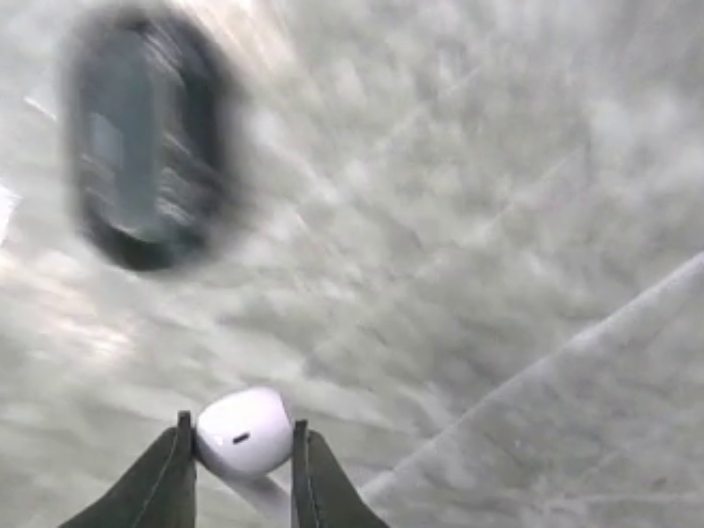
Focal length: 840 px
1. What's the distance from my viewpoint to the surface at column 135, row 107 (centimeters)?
20.5 cm
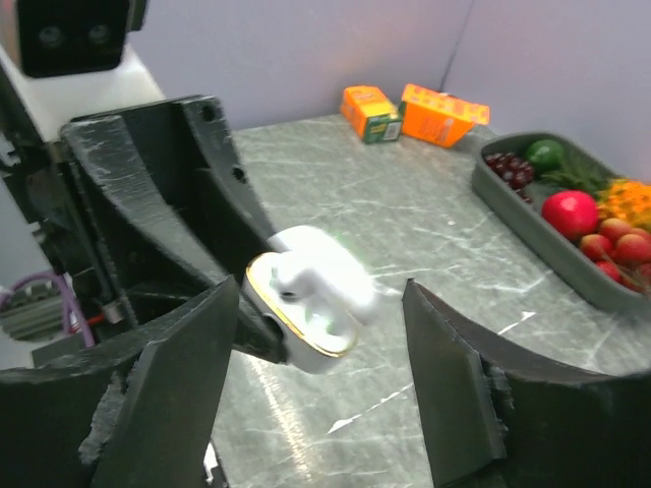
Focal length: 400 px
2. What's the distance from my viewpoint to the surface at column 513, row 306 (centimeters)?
54.1 cm
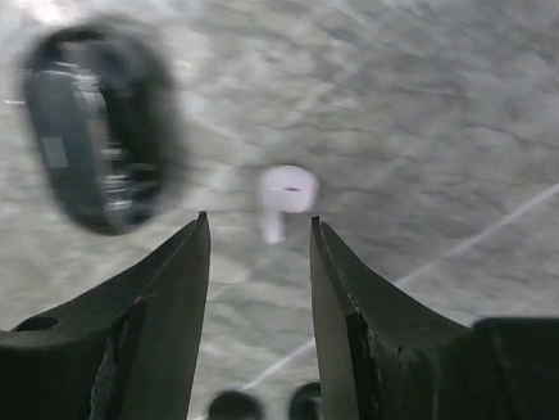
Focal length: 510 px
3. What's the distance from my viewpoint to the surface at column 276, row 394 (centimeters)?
22.0 cm
